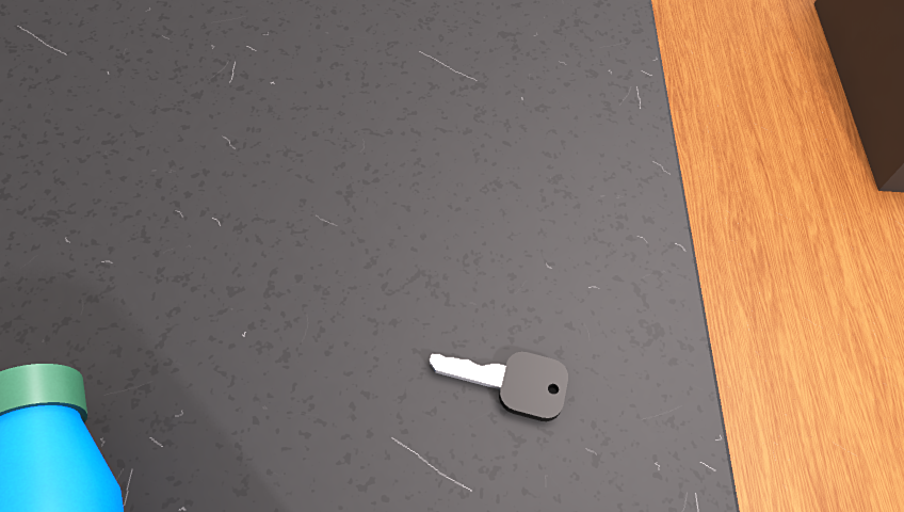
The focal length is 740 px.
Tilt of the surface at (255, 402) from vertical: 90°
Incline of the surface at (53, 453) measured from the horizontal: 37°
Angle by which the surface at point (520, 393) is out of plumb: 90°
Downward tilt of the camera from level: 58°
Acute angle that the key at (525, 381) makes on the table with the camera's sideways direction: 14°
